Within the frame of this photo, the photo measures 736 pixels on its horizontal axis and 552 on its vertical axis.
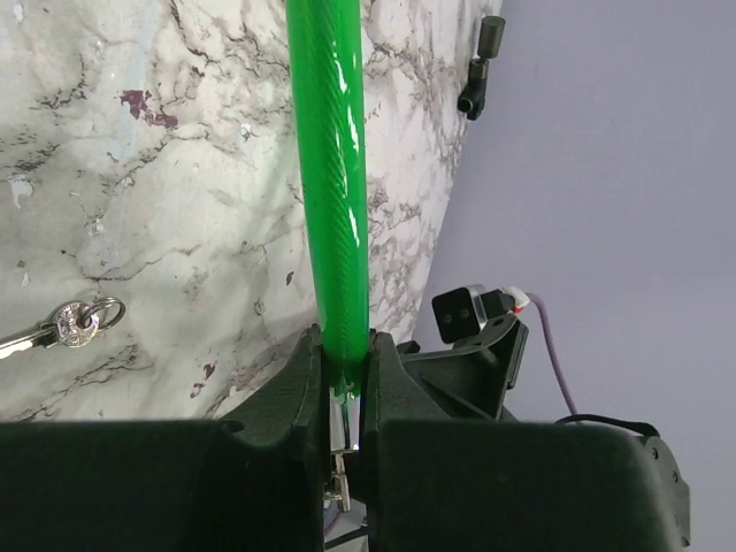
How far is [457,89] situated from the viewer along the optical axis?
0.552 m

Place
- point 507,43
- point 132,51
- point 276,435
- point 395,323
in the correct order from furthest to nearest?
point 507,43
point 395,323
point 132,51
point 276,435

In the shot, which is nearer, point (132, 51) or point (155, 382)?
point (132, 51)

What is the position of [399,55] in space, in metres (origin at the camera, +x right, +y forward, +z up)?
(0.022, 0.350, 0.176)

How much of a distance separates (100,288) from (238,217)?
7.7 centimetres

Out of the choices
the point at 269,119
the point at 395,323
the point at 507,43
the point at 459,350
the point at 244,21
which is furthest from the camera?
the point at 507,43

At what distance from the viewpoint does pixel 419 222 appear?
56.8 cm

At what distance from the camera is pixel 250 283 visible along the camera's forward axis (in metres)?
0.247

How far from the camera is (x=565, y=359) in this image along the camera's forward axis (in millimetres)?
691

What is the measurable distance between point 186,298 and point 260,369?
9.8 cm

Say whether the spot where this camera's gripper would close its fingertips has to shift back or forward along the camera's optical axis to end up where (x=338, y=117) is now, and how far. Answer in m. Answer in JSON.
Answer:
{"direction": "back", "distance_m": 0.073}

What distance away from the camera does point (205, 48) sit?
0.171m

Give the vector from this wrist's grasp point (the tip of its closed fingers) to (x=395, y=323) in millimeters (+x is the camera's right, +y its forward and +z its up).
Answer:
(38, 455, -37)

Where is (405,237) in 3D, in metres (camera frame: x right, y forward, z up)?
(0.039, 0.522, 0.051)

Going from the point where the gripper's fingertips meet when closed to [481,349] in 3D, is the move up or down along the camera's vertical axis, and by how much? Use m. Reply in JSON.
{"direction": "down", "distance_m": 0.021}

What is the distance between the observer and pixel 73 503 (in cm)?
3.1

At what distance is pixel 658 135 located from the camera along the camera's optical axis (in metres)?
0.627

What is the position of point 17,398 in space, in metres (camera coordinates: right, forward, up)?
(-0.112, 0.141, -0.037)

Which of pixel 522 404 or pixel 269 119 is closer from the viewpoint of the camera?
pixel 269 119

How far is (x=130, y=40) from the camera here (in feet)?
0.466

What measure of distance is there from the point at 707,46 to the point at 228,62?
698 mm

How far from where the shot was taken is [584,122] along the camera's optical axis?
65.6cm

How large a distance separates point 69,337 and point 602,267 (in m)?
0.678

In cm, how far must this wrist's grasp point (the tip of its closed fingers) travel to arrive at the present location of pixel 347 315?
5.0

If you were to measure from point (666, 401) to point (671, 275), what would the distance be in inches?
7.31

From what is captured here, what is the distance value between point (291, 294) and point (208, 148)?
0.128 meters

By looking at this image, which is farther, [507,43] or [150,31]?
[507,43]
